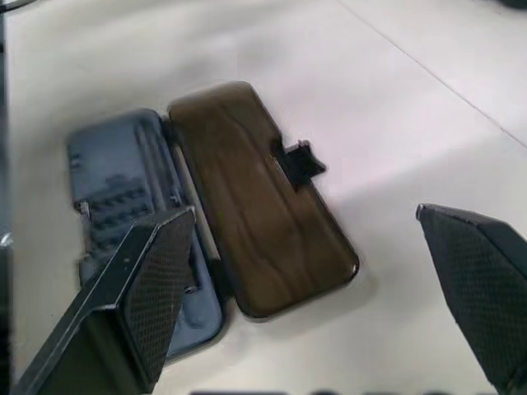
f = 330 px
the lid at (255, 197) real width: 9.5 cm
